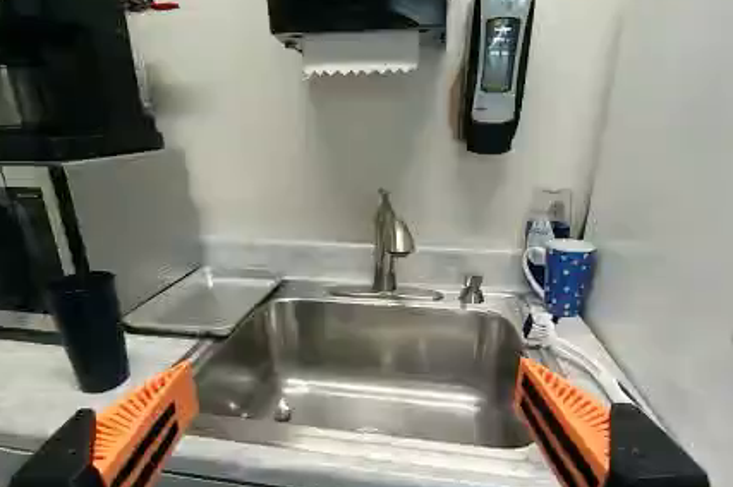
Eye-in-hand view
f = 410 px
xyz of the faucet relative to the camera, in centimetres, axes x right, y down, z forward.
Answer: 8.0, -5.2, 86.2
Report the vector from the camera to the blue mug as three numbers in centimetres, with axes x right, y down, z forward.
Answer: 41.1, -0.1, 79.0
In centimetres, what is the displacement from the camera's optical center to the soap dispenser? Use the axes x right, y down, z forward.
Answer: 26.8, -39.6, 75.6
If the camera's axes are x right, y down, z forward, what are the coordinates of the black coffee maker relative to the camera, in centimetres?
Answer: -52.3, -40.9, 68.8
